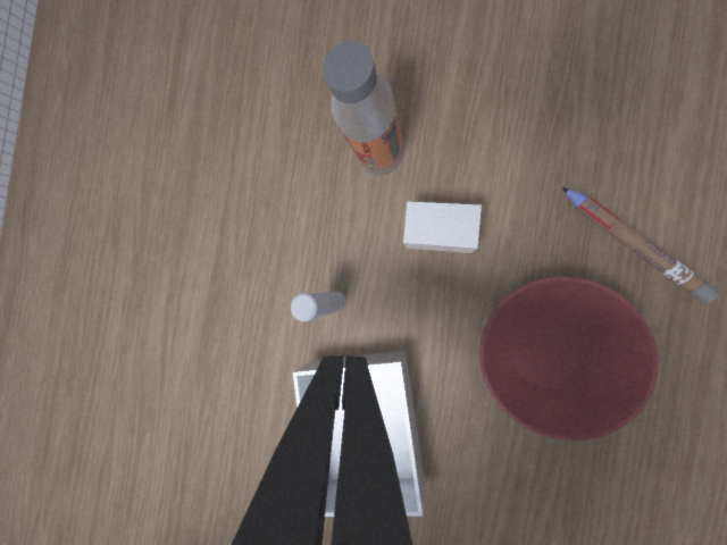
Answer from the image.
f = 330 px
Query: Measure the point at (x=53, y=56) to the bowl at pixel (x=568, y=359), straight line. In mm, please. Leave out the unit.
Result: 653
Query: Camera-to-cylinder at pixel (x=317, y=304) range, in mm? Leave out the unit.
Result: 239
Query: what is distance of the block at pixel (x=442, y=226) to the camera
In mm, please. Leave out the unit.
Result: 262
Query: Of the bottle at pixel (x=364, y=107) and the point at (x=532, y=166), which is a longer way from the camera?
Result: point at (x=532, y=166)
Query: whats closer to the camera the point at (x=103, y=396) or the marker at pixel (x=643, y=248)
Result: marker at pixel (x=643, y=248)
